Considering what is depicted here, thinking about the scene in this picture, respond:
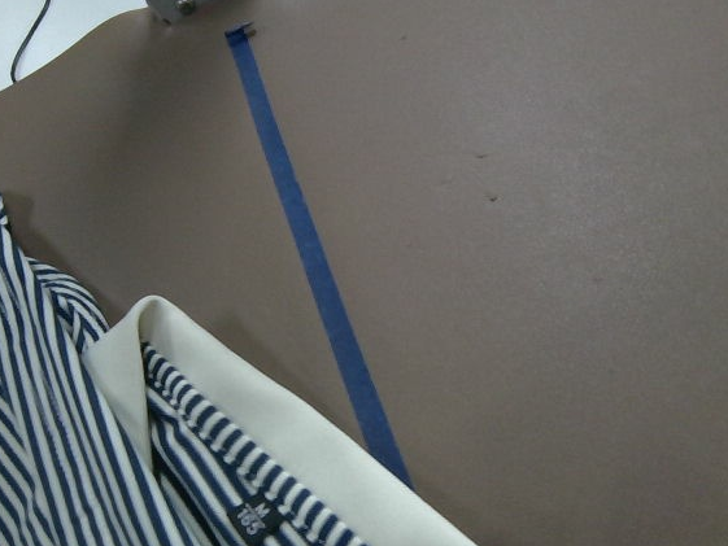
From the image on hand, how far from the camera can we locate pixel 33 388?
0.782ft

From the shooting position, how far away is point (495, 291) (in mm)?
217

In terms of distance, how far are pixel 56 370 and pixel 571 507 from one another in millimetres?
194

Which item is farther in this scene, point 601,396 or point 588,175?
point 588,175

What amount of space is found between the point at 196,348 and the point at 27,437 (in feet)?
0.24

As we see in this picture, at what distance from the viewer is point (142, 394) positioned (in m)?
0.22

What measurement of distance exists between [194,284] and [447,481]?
13.5cm

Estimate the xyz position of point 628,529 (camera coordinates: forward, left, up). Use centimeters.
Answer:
(17.2, -7.8, -7.6)

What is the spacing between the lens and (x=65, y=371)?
233 millimetres

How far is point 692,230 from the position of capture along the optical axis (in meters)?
0.20

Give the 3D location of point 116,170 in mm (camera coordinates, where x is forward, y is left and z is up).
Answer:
(304, 124, 51)

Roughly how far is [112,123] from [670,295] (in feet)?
0.91

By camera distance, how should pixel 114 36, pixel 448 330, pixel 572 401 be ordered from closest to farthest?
pixel 572 401, pixel 448 330, pixel 114 36

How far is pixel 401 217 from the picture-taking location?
243mm

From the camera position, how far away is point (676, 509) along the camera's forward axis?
0.561 ft

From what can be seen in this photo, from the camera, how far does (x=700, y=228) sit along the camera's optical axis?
0.20 metres

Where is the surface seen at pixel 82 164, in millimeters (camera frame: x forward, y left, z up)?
(314, 145, 56)

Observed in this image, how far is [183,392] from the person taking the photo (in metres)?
0.22

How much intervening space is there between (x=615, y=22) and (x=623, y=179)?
0.258 feet

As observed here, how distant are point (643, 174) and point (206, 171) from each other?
0.620 feet

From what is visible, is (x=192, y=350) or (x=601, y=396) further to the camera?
(x=192, y=350)

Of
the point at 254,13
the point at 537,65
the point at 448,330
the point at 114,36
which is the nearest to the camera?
the point at 448,330

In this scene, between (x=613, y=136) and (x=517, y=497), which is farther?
(x=613, y=136)
